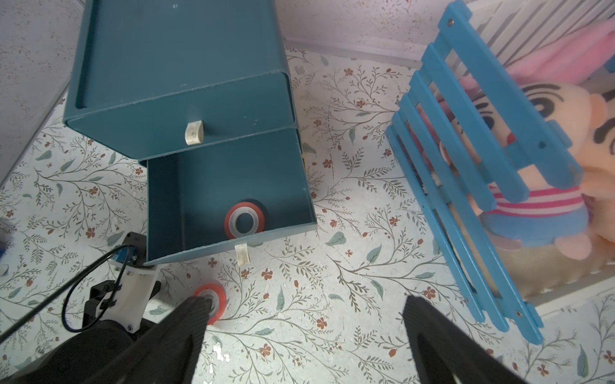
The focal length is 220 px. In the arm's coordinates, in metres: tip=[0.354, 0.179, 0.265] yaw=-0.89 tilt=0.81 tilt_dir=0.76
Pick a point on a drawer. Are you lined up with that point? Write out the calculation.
Drawer: pixel (199, 180)
Going straight down, the gripper lands at: (320, 282)
Error right in the image ≈ -0.177 m
Error up in the image ≈ 0.134 m
Image right, in the arm's axes = (cos(yaw), sin(yaw)) = (cos(-0.89), sin(-0.89)) = (0.629, -0.777)
Image up, in the arm's axes = (-sin(yaw), cos(yaw)) = (0.777, 0.629)
Move = error right · image right + error up · image up = -0.177 · (0.629, -0.777) + 0.134 · (0.777, 0.629) = (-0.007, 0.222) m
Target = tip + move = (0.354, 0.179) + (-0.007, 0.222) = (0.347, 0.401) m
Length of the move = √((-0.007)² + 0.222²) = 0.222 m
Lined up (within 0.02 m)? 0.222 ≥ 0.02, so no
